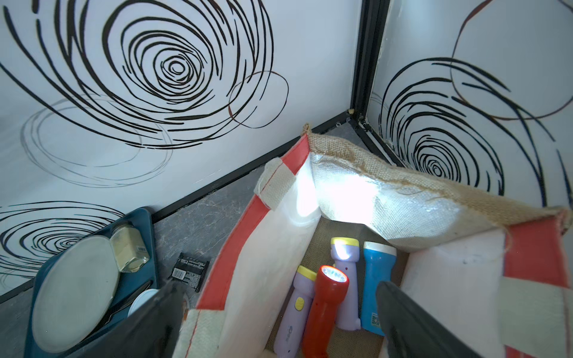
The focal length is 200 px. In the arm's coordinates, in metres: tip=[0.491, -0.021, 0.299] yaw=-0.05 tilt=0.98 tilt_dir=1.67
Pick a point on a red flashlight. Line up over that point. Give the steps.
Red flashlight: at (331, 284)
Going straight down, the gripper lands at: (314, 295)
Offset right in the image: about 0.024 m
Offset up in the image: about 0.013 m
Image right, in the arm's axes = (cos(yaw), sin(yaw)) = (cos(-0.05), sin(-0.05)) = (0.999, -0.050)
Image up, in the arm's axes = (-sin(yaw), cos(yaw)) = (0.050, 0.999)
Move = offset right * image right + offset up * image up = 0.024 * (0.999, -0.050) + 0.013 * (0.050, 0.999) = (0.025, 0.012) m
Target = tip + move = (0.491, -0.021) + (0.025, 0.012) = (0.516, -0.009) m
Length of the move = sqrt(0.025^2 + 0.012^2) = 0.028 m
Lined up before the move (within 0.02 m)? 0.028 >= 0.02, so no
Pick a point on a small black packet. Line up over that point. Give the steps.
Small black packet: at (189, 269)
Going straight down, the gripper lands at: (314, 295)
Offset right in the image: about -0.246 m
Offset up in the image: about 0.042 m
Image right, in the arm's axes = (cos(yaw), sin(yaw)) = (cos(-0.05), sin(-0.05)) = (0.999, -0.050)
Image up, in the arm's axes = (-sin(yaw), cos(yaw)) = (0.050, 0.999)
Move = offset right * image right + offset up * image up = -0.246 * (0.999, -0.050) + 0.042 * (0.050, 0.999) = (-0.244, 0.054) m
Target = tip + move = (0.491, -0.021) + (-0.244, 0.054) = (0.247, 0.033) m
Length of the move = sqrt((-0.244)^2 + 0.054^2) = 0.250 m
Lined up before the move (within 0.02 m)? 0.250 >= 0.02, so no
